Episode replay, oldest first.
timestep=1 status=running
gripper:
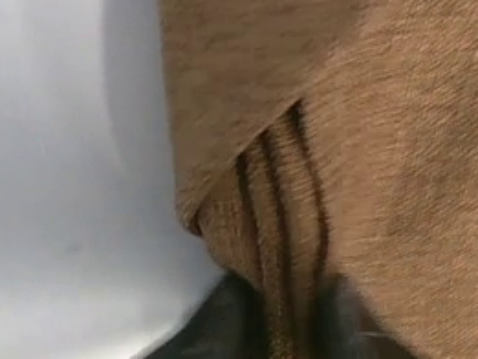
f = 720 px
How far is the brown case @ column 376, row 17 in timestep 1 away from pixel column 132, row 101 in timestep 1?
Approx. 4.4 cm.
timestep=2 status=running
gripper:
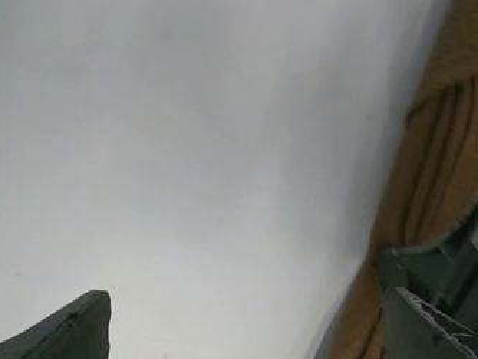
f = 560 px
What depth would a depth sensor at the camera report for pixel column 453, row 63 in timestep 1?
Approx. 13.5 cm.
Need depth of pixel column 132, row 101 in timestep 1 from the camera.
Approx. 12.9 cm.
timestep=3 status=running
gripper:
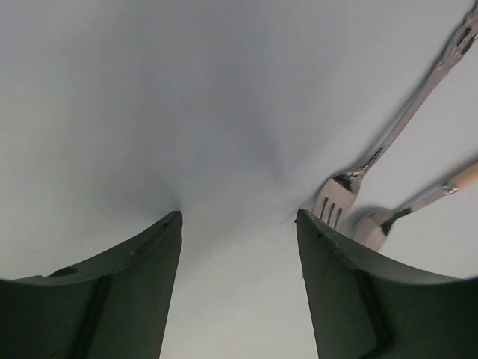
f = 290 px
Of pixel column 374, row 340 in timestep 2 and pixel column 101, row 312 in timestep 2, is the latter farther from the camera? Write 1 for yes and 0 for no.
0
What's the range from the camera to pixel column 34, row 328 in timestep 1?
Approx. 13.6 cm.
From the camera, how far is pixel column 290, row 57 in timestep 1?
Approx. 11.6 cm.
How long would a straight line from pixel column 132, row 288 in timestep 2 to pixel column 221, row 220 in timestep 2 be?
Approx. 5.4 cm.
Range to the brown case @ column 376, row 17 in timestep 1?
Approx. 11.6 cm.
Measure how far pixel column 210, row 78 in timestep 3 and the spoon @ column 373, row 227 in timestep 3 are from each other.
Approx. 13.8 cm.
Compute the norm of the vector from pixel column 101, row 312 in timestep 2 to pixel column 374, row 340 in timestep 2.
Approx. 20.0 cm.
